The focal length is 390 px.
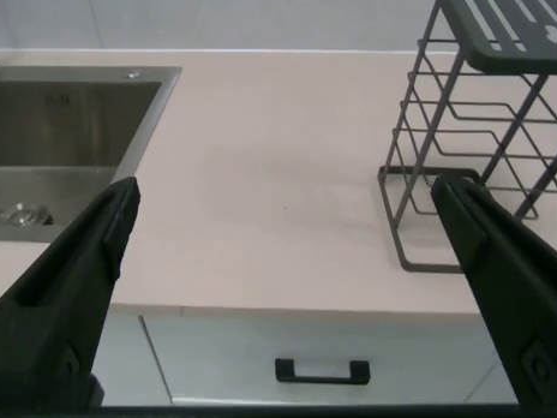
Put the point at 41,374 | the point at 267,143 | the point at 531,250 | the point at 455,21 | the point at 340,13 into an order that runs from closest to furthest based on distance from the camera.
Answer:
the point at 41,374
the point at 531,250
the point at 455,21
the point at 267,143
the point at 340,13

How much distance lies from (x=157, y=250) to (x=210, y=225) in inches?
2.40

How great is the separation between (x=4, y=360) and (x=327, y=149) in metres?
0.483

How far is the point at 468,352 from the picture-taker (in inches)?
16.14

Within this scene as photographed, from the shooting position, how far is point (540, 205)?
458 millimetres

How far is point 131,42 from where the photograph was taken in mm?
744

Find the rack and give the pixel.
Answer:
(502, 133)

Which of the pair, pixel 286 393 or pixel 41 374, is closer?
pixel 41 374

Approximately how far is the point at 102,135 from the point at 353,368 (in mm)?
566

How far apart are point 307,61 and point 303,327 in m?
0.528

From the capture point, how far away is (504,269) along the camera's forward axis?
0.314ft

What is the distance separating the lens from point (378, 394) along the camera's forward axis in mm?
489

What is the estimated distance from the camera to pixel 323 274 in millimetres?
373

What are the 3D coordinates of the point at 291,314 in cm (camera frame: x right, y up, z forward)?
(1.0, -9.3, 34.5)

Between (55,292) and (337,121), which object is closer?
(55,292)

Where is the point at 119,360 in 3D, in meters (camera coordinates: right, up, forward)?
(-0.178, -0.169, 0.424)

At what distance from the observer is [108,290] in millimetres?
100

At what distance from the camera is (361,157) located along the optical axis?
0.511m
